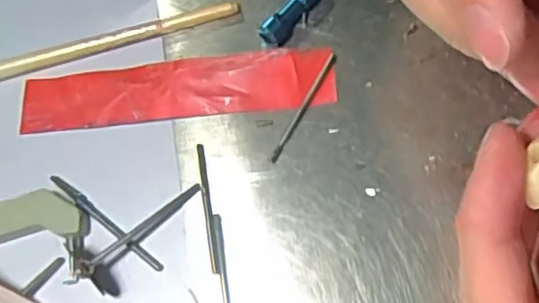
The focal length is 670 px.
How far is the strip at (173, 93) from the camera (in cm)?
23.1
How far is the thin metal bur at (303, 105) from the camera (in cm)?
22.8
